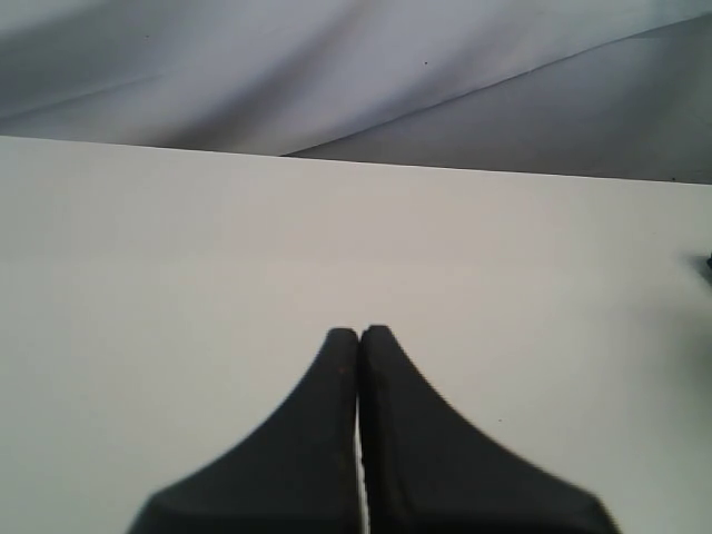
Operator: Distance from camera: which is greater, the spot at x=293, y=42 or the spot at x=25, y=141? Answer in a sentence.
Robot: The spot at x=293, y=42, it's more distant.
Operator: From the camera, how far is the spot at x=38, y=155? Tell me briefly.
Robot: Somewhere near 62.3 centimetres.
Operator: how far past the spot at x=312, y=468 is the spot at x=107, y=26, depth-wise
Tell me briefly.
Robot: Looks like 79.5 centimetres.
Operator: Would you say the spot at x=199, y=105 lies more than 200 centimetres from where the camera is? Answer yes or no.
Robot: No
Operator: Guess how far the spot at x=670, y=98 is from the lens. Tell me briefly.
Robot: Close to 94.7 centimetres.
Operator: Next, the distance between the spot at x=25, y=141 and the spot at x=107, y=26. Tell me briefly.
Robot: approx 30.3 centimetres
